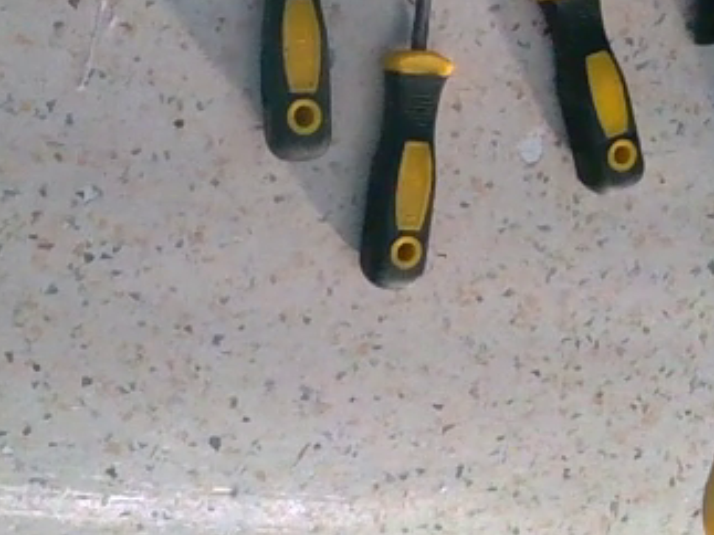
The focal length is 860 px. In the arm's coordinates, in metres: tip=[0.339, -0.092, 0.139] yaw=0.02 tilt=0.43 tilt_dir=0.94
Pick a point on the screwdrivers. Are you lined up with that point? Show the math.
Screwdrivers: pixel (295, 43)
Going straight down, the gripper lands at: (141, 233)
Gap right in the picture ≈ 0.035 m
Gap up in the picture ≈ 0.046 m
Picture right, in the arm's axes = (cos(yaw), sin(yaw)) = (cos(0.02), sin(0.02)) = (1.000, 0.020)
Picture up, in the arm's axes = (-sin(yaw), cos(yaw)) = (-0.020, 1.000)
Move = gap right × picture right + gap up × picture up = 0.035 × (1.000, 0.020) + 0.046 × (-0.020, 1.000) = (0.034, 0.047) m
Target = tip + move = (0.339, -0.092) + (0.034, 0.047) = (0.373, -0.045) m
Length of the move = √(0.034² + 0.047²) = 0.058 m
Lined up (within 0.02 m)? 0.058 ≥ 0.02, so no
